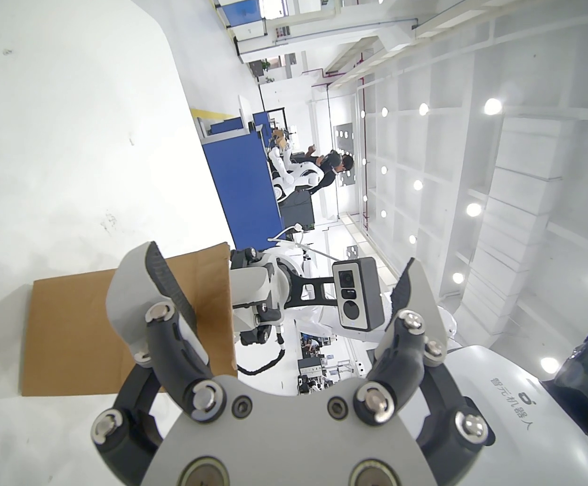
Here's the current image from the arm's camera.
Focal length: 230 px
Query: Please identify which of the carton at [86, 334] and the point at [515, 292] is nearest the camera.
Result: The carton at [86, 334]
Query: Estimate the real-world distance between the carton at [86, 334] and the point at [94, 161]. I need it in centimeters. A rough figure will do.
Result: 20 cm
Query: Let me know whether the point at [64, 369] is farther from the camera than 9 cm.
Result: Yes
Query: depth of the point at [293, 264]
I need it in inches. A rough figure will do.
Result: 12 in
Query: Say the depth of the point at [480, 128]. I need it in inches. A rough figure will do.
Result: 165 in
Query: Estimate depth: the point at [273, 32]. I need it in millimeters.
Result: 5151 mm
